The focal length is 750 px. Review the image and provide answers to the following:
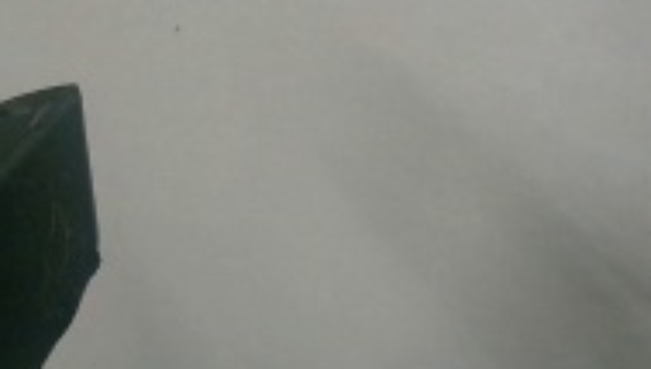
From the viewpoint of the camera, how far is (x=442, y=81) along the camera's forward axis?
6.26 inches

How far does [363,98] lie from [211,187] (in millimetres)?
39

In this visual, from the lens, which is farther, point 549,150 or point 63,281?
point 549,150

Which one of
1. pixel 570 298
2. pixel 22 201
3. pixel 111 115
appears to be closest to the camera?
pixel 22 201

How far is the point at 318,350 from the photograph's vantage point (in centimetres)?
14.6

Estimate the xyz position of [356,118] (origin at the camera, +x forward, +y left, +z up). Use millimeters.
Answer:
(162, -7, 14)

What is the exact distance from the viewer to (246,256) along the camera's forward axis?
6.21 inches

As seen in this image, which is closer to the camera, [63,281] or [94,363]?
[63,281]

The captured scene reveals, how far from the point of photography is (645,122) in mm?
142

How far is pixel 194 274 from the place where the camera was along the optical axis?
0.160m

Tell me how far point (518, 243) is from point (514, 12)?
0.052 metres

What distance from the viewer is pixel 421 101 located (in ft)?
0.520

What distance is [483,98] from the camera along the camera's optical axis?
0.508 ft

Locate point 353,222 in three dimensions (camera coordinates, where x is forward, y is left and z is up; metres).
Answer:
(0.153, -0.006, -0.008)

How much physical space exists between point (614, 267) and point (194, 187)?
0.089m

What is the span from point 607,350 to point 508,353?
17 millimetres

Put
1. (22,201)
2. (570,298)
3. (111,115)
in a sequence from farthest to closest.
(111,115) > (570,298) > (22,201)

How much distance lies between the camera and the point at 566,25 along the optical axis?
0.155 metres

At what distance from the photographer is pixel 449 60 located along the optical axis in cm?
16.0

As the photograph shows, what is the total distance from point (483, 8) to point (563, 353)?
75 millimetres

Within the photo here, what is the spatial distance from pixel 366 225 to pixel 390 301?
0.016 meters

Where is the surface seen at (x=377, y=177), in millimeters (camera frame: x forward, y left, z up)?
(155, -11, 2)

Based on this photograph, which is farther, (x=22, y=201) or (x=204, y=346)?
(x=204, y=346)
